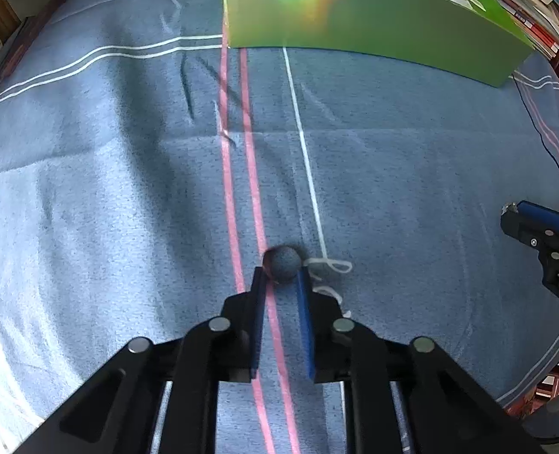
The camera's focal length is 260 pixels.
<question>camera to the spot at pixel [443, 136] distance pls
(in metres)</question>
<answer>Its depth is about 0.159 m.</answer>
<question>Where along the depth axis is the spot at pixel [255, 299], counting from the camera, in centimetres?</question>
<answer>Somewhere near 9.7 cm.</answer>
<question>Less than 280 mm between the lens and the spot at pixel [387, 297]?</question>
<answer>yes</answer>
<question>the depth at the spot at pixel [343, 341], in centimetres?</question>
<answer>Depth: 7.6 cm.</answer>
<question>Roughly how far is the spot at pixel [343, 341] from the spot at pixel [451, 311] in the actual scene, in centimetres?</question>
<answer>It's about 10.7 cm.</answer>
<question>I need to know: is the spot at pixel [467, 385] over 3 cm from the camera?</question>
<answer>yes</answer>
